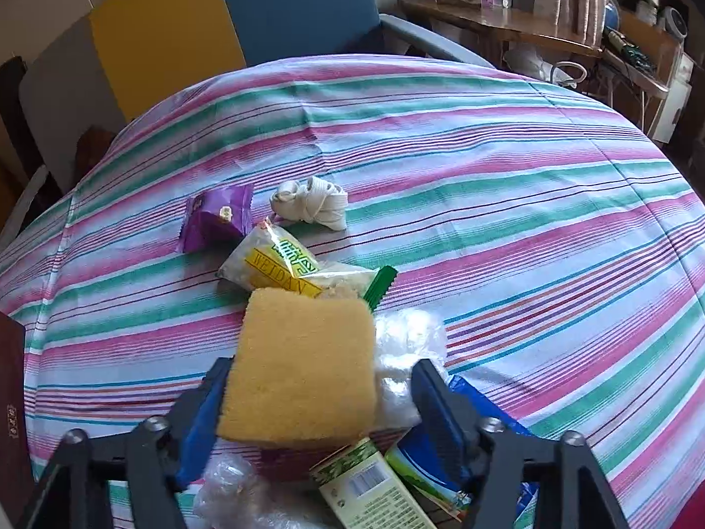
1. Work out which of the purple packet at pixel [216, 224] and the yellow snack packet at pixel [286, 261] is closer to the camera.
yellow snack packet
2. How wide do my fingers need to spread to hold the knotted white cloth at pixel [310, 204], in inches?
1.3
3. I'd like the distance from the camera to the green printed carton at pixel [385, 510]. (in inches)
3.8
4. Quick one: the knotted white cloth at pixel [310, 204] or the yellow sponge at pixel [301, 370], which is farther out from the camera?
knotted white cloth
